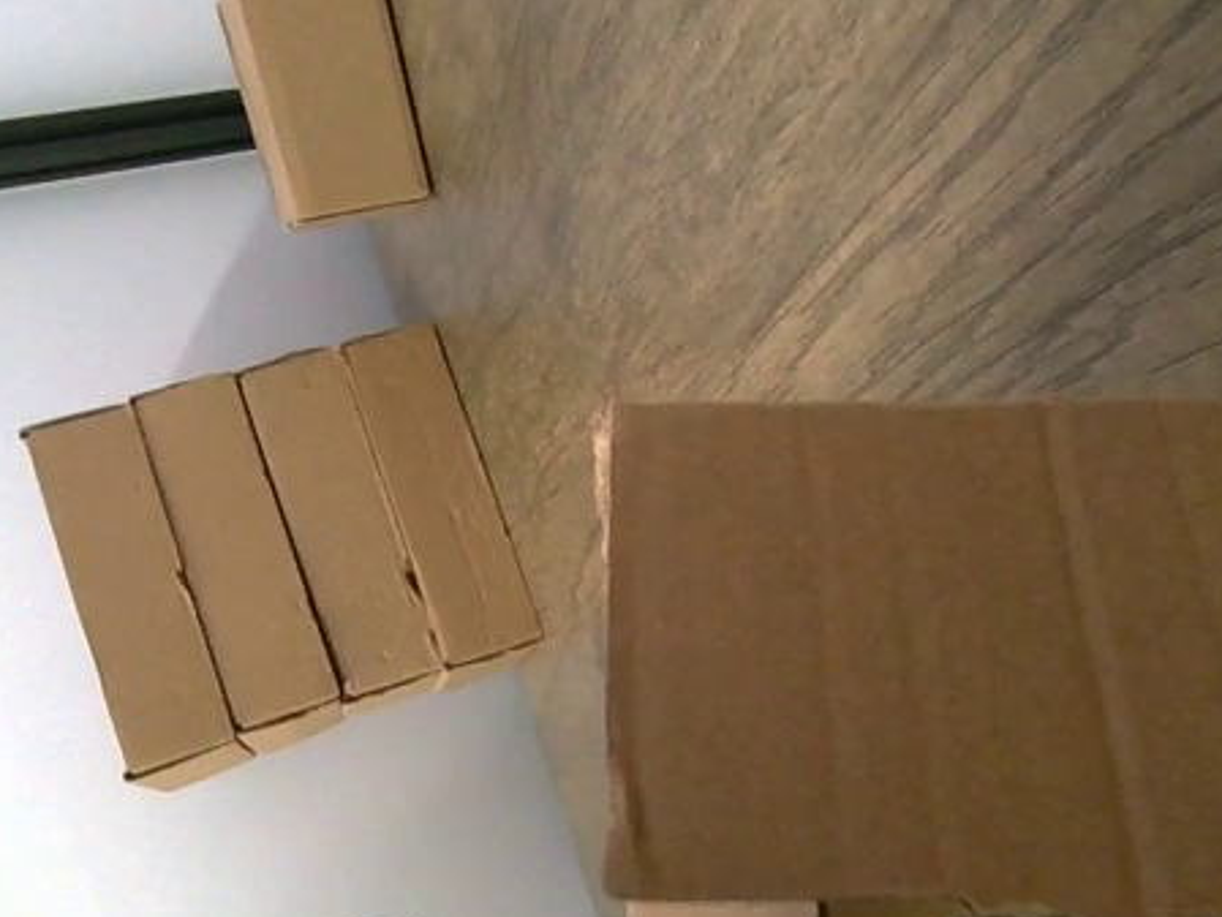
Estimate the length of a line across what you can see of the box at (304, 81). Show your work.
Physical span ≈ 6.7 cm
Edge pixels: (247, 95), (398, 60)
Span in the image = √((398 − 247)² + (95 − 60)²) = 155 px
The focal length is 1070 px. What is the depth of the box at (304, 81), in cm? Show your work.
Depth = focal length × physical span / span in the image = 1070 × 6.7 / 155 = 46.3 cm
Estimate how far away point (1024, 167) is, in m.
0.154
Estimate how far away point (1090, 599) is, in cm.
9.1
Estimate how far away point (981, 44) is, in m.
0.155
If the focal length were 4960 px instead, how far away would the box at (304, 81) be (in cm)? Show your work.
Depth = focal length × physical span / span in the image = 4960 × 6.7 / 155 = 214.4 cm
